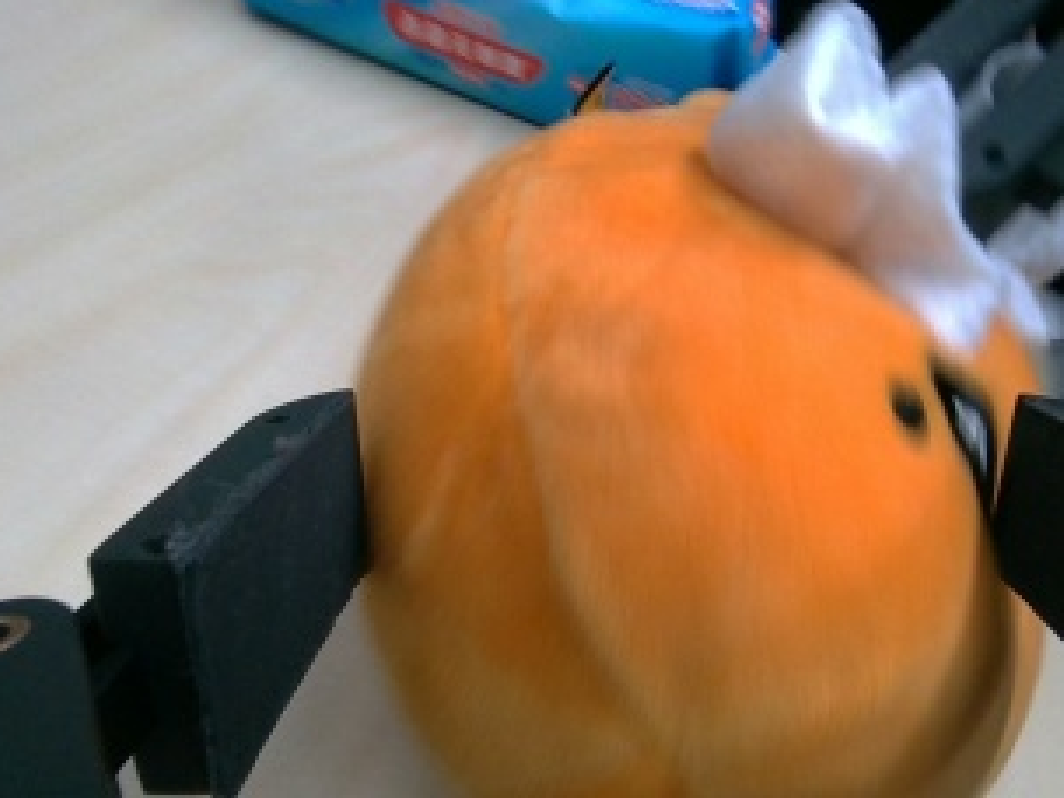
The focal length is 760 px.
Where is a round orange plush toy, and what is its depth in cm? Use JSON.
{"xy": [698, 610], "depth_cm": 8.2}
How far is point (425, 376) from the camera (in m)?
0.09
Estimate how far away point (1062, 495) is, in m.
0.08
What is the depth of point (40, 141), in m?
0.22
